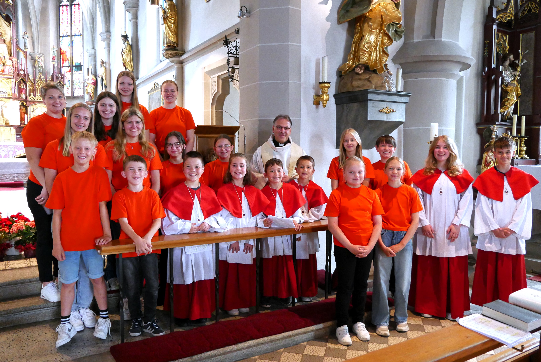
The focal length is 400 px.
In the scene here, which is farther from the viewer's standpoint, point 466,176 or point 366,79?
point 366,79

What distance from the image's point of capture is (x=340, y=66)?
499 centimetres

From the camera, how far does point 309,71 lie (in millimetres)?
4785

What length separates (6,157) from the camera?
9008 millimetres

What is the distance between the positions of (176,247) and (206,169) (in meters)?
1.06

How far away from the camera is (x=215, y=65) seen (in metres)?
7.04

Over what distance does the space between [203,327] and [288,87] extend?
111 inches

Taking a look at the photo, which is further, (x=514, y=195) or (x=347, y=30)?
(x=347, y=30)

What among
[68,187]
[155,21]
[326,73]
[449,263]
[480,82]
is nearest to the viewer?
[68,187]

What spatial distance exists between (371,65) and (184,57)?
4800 mm

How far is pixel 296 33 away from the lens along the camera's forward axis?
4633mm

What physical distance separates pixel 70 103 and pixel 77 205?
15420 millimetres

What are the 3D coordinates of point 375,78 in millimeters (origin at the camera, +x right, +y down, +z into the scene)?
(1235, -1204, 4762)

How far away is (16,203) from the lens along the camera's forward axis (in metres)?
6.59

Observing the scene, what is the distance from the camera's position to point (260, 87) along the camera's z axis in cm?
466

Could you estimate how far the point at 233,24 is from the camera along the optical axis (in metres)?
6.34

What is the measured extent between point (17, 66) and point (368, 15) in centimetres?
1254

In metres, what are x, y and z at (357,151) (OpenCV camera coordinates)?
(0.76, -0.26, 3.54)

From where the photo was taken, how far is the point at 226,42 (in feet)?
18.6

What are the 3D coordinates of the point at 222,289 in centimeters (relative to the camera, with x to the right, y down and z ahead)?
(-40, 91, 340)

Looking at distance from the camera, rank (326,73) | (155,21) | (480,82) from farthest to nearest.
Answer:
1. (155,21)
2. (480,82)
3. (326,73)

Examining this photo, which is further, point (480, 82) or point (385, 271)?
point (480, 82)

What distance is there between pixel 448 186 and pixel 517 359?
195cm
